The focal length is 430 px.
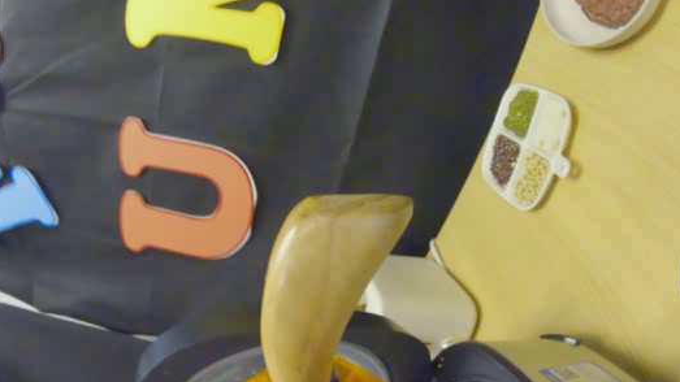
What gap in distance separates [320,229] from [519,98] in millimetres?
595

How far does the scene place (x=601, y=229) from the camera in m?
0.41

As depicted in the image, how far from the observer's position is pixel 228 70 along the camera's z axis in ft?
2.09

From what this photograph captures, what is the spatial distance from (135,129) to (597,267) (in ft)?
2.43

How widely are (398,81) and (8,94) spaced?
73.4cm

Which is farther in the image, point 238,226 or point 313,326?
point 238,226

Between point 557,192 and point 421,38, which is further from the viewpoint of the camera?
point 421,38

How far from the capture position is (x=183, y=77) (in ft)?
2.08

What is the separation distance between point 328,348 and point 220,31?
0.63 m

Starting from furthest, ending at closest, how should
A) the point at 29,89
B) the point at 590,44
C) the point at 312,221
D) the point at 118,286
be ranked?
the point at 118,286 → the point at 29,89 → the point at 590,44 → the point at 312,221

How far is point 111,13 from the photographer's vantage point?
0.56 meters

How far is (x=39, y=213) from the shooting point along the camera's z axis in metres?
0.72

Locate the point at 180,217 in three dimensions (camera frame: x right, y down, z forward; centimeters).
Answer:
(-30.3, 5.8, 75.1)

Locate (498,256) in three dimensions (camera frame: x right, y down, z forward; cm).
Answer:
(24.8, 11.3, 60.5)

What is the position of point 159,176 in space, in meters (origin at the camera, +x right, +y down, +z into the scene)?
(-0.330, -0.032, 0.712)

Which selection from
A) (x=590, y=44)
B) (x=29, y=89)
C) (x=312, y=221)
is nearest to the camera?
(x=312, y=221)

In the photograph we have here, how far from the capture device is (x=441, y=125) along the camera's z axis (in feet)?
2.23

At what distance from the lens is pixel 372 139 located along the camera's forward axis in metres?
0.69

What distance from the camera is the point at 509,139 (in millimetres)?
598

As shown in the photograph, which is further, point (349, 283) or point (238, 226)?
point (238, 226)

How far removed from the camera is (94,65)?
1.977ft

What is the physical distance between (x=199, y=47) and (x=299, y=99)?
0.19 m

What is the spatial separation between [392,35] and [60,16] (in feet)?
1.89
